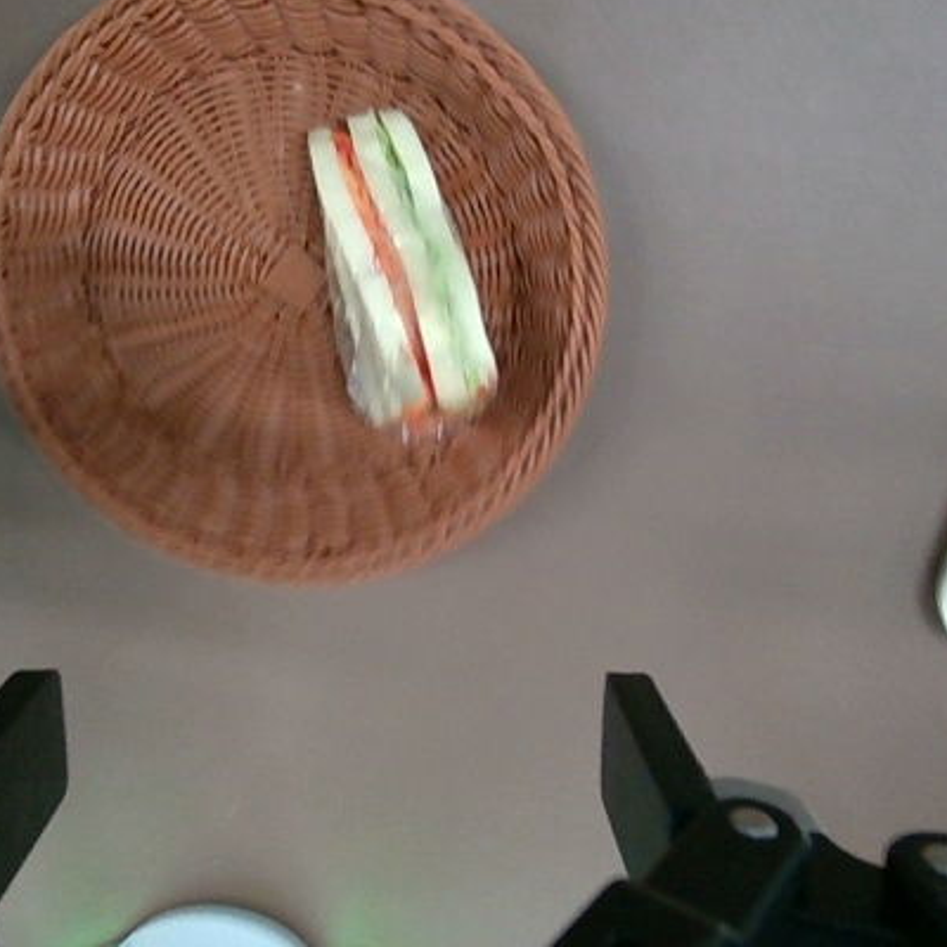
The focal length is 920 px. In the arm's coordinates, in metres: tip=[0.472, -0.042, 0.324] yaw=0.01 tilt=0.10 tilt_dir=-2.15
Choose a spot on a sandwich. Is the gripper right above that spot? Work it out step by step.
Sandwich: pixel (403, 271)
Spot straight below the gripper: (402, 398)
Offset right in the picture ≈ -0.001 m
Offset up in the picture ≈ 0.046 m
Picture right, in the arm's axes = (cos(yaw), sin(yaw)) = (cos(0.01), sin(0.01)) = (1.000, 0.010)
Picture up, in the arm's axes = (-sin(yaw), cos(yaw)) = (-0.010, 1.000)
Move = offset right · picture right + offset up · picture up = -0.001 · (1.000, 0.010) + 0.046 · (-0.010, 1.000) = (-0.001, 0.046) m
New position = tip + move = (0.472, -0.042) + (-0.001, 0.046) = (0.471, 0.004) m
Distance to move = √((-0.001)² + 0.046²) = 0.046 m
Lined up (within 0.02 m)? 0.046 ≥ 0.02, so no
